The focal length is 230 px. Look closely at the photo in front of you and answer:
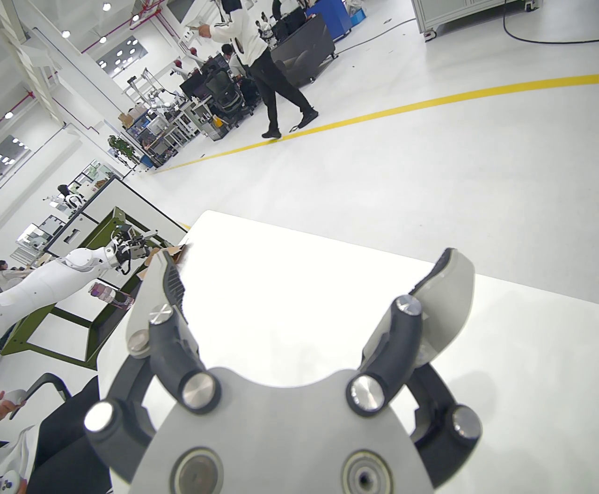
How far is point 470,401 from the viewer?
0.185 m

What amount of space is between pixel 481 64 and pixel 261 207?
6.333 feet

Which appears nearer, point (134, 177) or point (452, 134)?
point (452, 134)

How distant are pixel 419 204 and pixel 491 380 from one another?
102.7 cm

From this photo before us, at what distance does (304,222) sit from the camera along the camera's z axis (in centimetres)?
146.8

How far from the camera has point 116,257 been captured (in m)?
0.705

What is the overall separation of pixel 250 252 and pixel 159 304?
0.429 metres

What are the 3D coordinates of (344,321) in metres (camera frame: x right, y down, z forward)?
(0.066, 0.121, 0.299)

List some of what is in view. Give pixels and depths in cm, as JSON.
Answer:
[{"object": "white tabletop", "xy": [514, 327], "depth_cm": 19.6}]

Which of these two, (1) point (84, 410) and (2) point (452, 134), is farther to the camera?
(2) point (452, 134)

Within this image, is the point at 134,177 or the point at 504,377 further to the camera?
the point at 134,177

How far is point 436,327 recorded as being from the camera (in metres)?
0.072

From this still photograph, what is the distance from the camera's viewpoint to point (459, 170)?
3.470 feet

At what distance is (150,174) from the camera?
14.088ft

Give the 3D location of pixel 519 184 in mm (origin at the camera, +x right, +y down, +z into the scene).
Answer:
(924, -195, 851)

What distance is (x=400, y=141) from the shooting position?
4.708 ft

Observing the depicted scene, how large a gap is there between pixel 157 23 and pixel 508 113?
6.689m

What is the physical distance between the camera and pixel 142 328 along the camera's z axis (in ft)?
0.255
